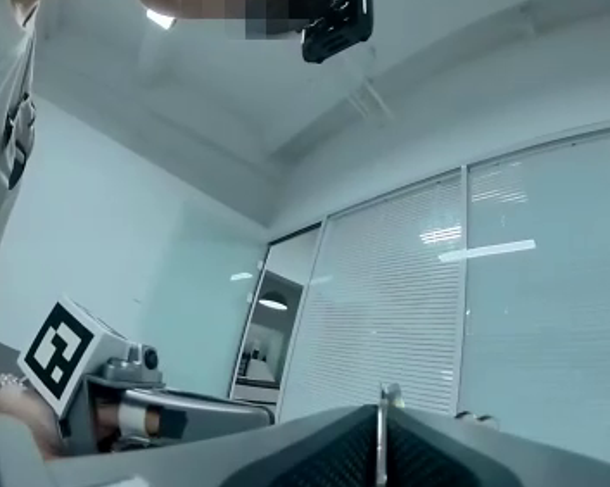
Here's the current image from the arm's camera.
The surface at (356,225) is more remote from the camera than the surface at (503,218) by eighty centimetres.
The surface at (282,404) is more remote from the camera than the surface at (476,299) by sixty centimetres.
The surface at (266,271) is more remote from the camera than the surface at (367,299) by one hundred thirty-seven centimetres.
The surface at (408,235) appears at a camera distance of one hundred thirty centimetres.
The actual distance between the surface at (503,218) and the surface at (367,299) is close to seventy-eight centimetres.
